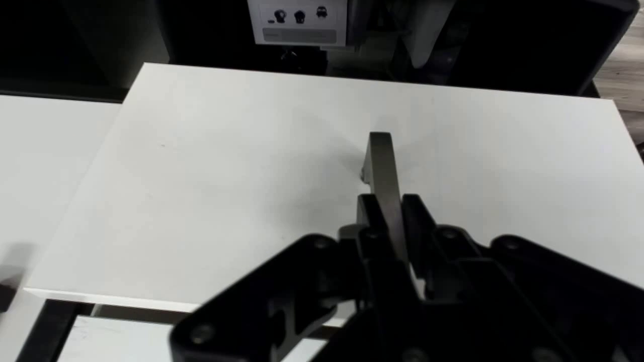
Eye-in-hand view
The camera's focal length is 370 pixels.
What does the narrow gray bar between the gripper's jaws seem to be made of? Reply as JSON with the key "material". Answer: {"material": "metal"}
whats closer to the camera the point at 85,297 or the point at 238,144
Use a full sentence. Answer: Between the point at 85,297 and the point at 238,144, the one more in the foreground is the point at 85,297.
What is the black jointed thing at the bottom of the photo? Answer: It is the gripper that the camera is mounted with.
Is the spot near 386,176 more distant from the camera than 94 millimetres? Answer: yep
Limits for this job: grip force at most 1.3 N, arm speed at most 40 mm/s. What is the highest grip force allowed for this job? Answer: The highest grip force allowed is 1.3 N.
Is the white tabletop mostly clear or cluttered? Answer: Mostly clear
